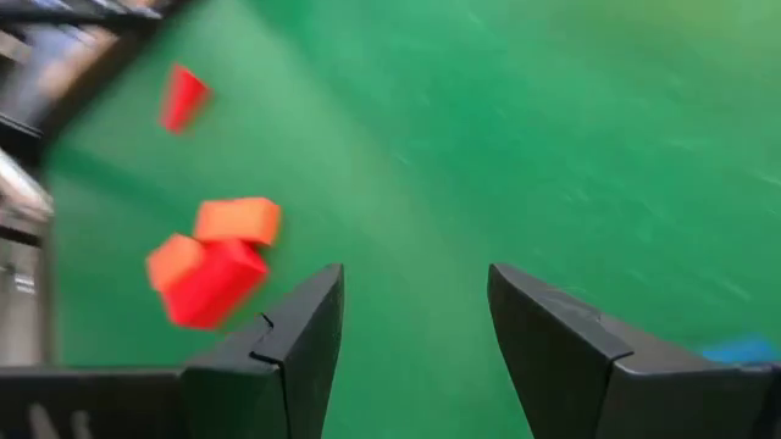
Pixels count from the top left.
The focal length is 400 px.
> Project the fingertip-to-orange-red block at column 210, row 292 vector onto the approach axis: how long is it?
Ignoring sideways offset, the orange-red block at column 210, row 292 is ahead of the fingertips along the tool axis by 12.5 centimeters.
> lateral delta fingertips to the orange-red block at column 210, row 292
To line the gripper up with the orange-red block at column 210, row 292, it needs to move 12.5 centimeters left.
